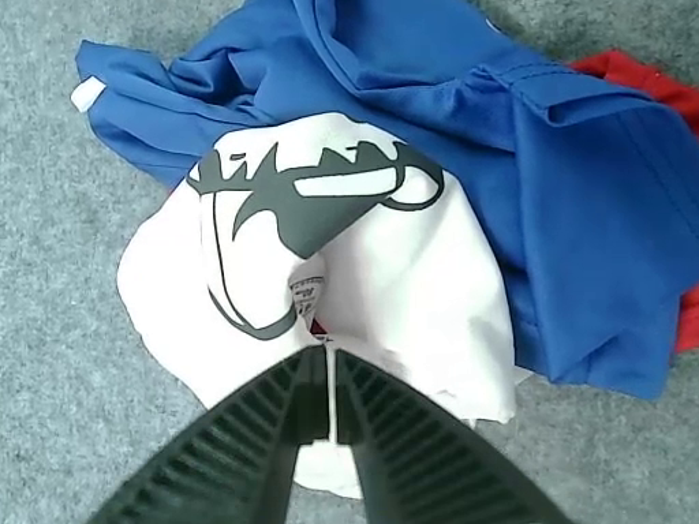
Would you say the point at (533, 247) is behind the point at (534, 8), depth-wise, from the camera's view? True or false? false
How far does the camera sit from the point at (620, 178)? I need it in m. 0.212 metres
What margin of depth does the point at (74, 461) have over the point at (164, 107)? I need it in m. 0.092 metres
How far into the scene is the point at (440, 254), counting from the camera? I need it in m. 0.217 metres
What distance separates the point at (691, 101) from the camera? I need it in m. 0.231 metres
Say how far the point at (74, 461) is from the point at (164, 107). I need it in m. 0.221 metres
